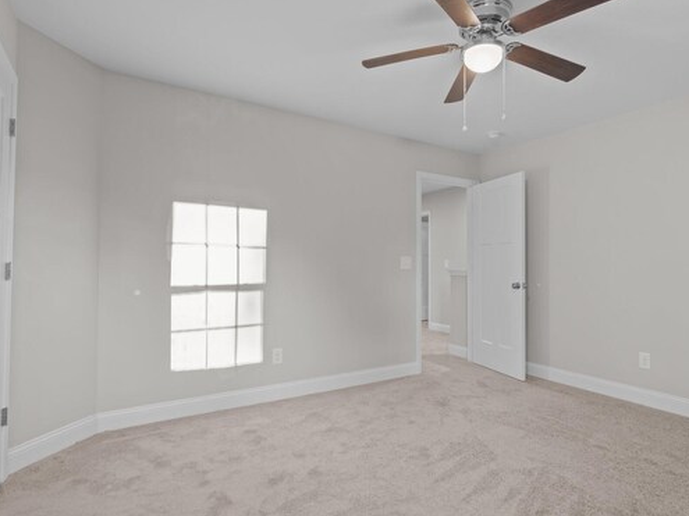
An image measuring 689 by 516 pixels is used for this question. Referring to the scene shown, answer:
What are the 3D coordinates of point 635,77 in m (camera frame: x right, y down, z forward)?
(2.01, -1.25, 2.86)

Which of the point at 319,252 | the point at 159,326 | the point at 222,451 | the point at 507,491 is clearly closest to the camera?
the point at 507,491

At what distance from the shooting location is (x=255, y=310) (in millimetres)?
3556

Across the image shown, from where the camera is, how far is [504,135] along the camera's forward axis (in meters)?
4.21

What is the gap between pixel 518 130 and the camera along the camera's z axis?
404cm

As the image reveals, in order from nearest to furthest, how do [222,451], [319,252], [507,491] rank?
[507,491]
[222,451]
[319,252]

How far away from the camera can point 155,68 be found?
9.84 feet

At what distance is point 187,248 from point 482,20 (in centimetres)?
246

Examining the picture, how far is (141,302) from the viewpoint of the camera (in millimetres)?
3140

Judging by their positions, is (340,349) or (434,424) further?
(340,349)

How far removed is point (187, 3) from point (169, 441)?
253 cm

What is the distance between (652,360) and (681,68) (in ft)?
7.16

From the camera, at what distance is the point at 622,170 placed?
11.6 feet

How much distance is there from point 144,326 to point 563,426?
9.92 feet

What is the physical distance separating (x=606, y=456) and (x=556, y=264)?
2046 millimetres

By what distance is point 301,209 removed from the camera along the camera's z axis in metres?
3.79

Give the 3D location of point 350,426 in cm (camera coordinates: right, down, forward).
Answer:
(5, 117, 301)

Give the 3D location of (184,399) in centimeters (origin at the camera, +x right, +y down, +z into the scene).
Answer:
(-117, 104, 326)

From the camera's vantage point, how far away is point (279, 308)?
12.0 feet

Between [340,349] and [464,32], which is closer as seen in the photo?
[464,32]

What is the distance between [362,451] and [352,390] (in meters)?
1.28

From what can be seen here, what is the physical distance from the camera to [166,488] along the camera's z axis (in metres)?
2.22
